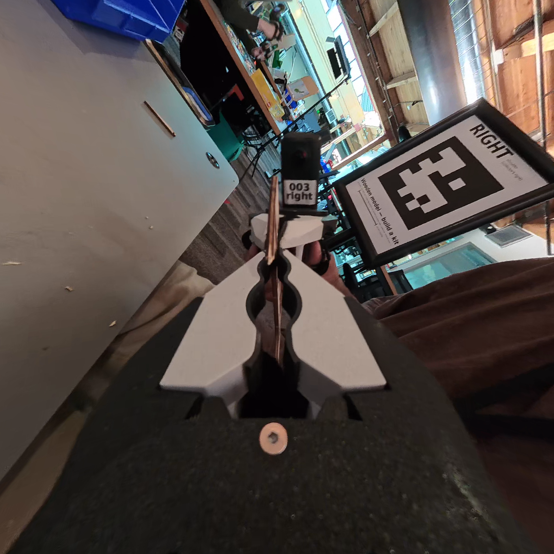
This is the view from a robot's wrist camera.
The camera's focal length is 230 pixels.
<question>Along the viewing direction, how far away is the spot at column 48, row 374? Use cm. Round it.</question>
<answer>13cm</answer>
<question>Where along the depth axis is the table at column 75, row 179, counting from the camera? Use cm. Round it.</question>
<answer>19cm</answer>
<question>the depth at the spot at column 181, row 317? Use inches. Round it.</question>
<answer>3in</answer>
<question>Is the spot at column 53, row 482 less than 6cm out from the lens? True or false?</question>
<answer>false</answer>
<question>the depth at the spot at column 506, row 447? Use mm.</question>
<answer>189mm</answer>
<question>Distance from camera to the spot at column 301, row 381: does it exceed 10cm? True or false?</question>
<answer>false</answer>
